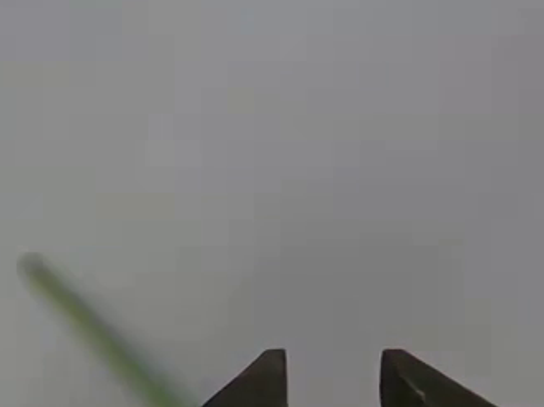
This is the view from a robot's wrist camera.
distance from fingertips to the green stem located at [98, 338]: 9 centimeters.
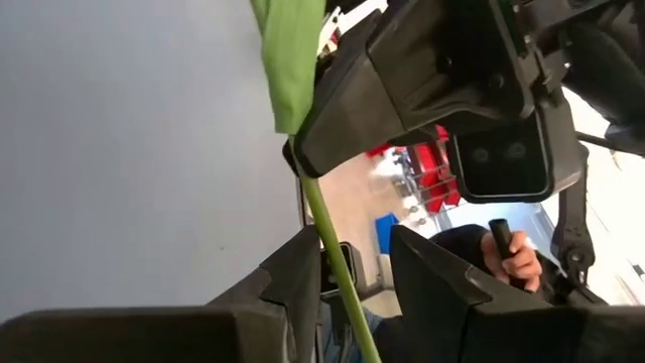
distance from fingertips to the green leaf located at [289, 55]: 6 centimeters.
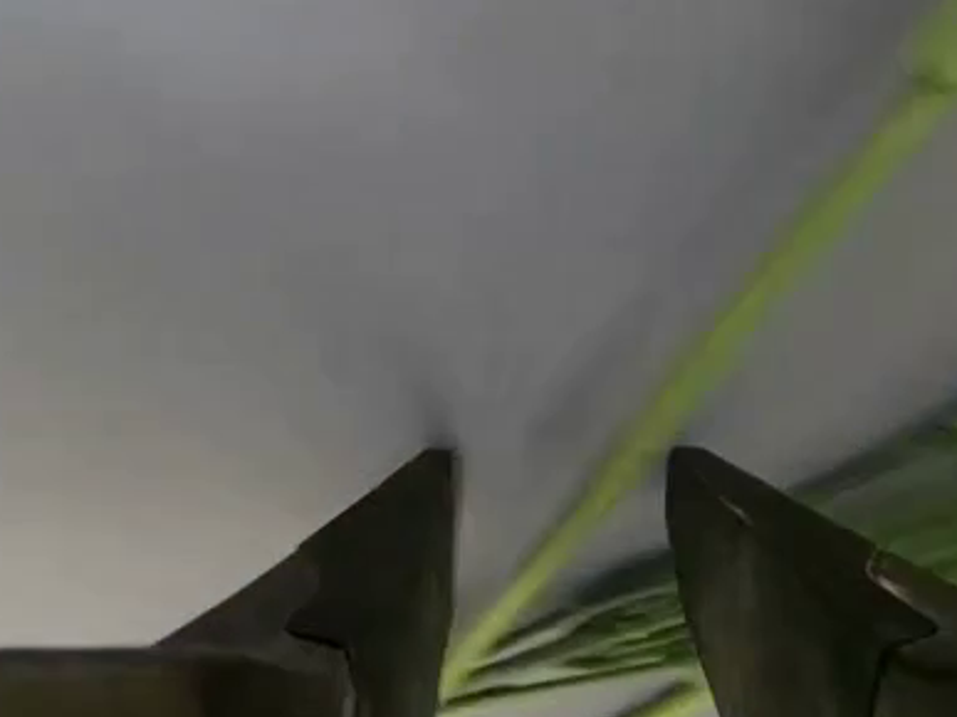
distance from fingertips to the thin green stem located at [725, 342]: 3 centimeters.
